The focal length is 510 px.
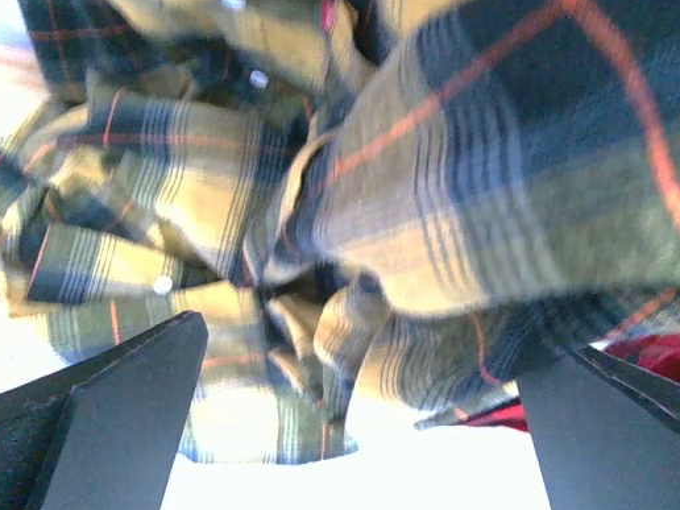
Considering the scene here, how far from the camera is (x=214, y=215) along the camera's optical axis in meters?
0.337

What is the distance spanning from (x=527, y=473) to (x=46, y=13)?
0.534 meters

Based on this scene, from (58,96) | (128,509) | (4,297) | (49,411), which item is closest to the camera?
(49,411)

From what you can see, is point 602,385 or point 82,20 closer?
point 602,385

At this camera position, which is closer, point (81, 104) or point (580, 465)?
point (580, 465)

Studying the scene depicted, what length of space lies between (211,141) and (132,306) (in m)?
0.130

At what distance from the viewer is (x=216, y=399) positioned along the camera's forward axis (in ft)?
1.196

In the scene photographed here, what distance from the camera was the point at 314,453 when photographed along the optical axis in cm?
36.0

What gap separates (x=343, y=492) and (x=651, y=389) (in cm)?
36.6

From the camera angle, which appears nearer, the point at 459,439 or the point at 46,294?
the point at 46,294

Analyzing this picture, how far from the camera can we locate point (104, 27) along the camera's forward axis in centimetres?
36.9

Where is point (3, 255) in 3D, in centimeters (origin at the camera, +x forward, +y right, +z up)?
(37.5, -24.0, 0.0)

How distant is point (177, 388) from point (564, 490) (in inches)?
3.73

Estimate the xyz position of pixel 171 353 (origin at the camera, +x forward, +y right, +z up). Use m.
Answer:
(0.127, -0.041, -0.024)

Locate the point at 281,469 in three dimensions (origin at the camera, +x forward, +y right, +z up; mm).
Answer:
(403, -46, -169)

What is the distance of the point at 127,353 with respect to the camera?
110mm

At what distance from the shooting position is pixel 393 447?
431 millimetres

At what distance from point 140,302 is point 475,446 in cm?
30.6

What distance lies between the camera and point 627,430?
81mm

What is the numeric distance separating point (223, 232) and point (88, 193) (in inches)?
4.48

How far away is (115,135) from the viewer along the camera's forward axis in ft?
1.123

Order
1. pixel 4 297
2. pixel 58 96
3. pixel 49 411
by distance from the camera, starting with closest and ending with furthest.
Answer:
pixel 49 411, pixel 4 297, pixel 58 96

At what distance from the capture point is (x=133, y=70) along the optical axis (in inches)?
15.29
